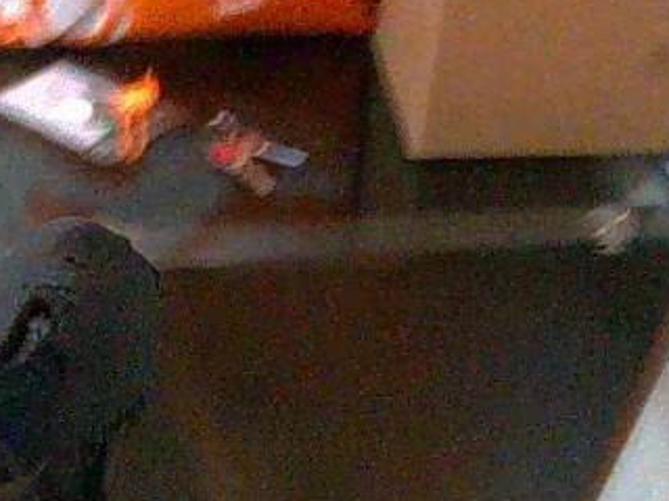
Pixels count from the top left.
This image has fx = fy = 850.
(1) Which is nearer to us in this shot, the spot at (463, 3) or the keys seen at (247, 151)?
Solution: spot at (463, 3)
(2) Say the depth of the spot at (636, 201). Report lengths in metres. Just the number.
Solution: 0.506
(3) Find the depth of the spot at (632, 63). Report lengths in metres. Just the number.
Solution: 0.487
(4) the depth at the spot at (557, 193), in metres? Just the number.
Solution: 0.506
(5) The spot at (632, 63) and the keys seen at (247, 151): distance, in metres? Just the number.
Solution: 0.237
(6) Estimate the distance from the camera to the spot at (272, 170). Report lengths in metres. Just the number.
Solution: 0.510
